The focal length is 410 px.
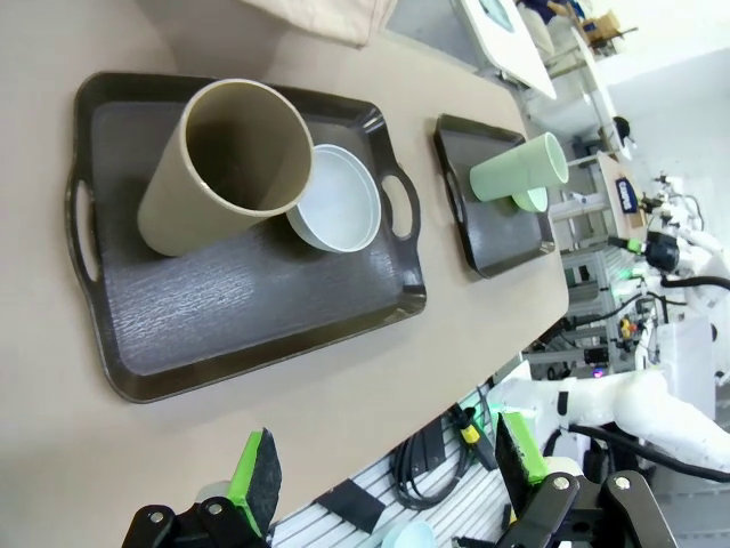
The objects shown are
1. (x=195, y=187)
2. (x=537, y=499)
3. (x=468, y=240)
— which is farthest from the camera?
(x=468, y=240)

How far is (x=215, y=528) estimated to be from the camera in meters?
0.082

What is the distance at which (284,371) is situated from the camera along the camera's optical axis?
40.3 centimetres

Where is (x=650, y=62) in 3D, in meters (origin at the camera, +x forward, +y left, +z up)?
(2.884, -2.740, 2.079)

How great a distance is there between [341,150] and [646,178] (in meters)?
4.878

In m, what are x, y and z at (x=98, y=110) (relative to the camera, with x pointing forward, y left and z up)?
(0.298, 0.239, 0.153)

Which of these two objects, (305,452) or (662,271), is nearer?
(305,452)

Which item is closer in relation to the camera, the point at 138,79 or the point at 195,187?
the point at 195,187

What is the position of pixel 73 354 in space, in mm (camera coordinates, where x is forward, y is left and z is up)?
(266, 228, -59)

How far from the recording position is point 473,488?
0.826 meters

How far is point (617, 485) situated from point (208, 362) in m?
0.331

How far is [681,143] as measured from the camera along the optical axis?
3489mm

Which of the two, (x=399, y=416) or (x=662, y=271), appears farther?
(x=662, y=271)

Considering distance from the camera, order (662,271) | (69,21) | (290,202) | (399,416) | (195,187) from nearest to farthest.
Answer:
(195,187)
(290,202)
(69,21)
(399,416)
(662,271)

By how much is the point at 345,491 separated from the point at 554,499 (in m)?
0.580

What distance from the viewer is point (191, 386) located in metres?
0.308

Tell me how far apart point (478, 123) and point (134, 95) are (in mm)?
608

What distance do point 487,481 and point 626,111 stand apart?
450.6 cm

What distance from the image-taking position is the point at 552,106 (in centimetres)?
364.7

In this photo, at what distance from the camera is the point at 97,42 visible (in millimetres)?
301

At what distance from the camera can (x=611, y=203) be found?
74.12 inches

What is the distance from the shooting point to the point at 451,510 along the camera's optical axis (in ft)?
2.505

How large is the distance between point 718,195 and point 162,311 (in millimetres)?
5131
